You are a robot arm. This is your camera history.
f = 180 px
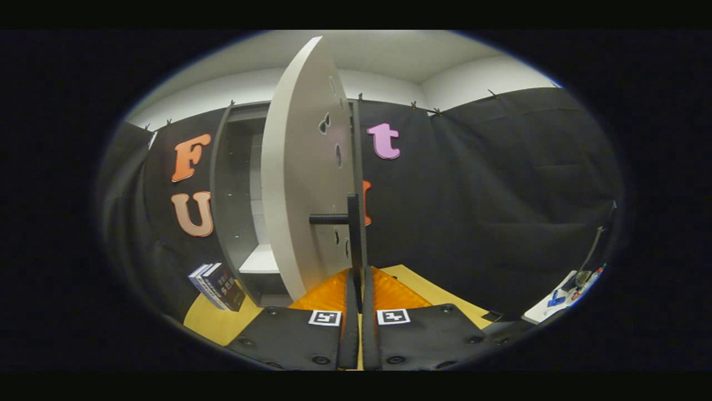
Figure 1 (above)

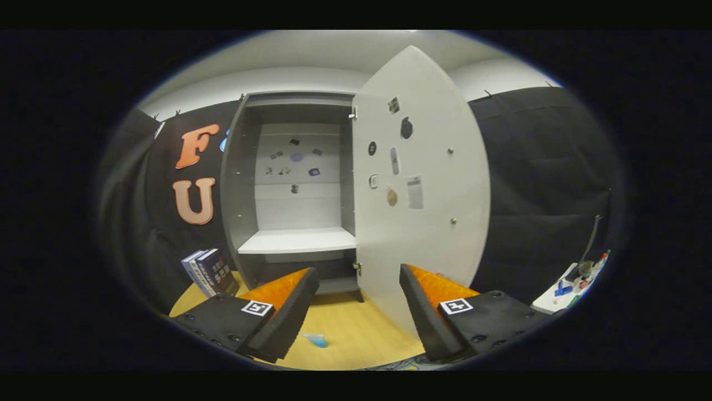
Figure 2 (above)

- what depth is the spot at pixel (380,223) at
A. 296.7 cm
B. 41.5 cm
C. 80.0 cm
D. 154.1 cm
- B.
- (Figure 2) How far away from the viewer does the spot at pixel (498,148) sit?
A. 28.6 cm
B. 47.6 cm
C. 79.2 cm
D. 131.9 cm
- C.
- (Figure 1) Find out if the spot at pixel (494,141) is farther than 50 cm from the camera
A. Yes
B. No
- A.
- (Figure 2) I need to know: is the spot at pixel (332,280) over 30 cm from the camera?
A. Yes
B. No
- A.
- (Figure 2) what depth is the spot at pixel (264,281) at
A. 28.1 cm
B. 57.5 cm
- B.
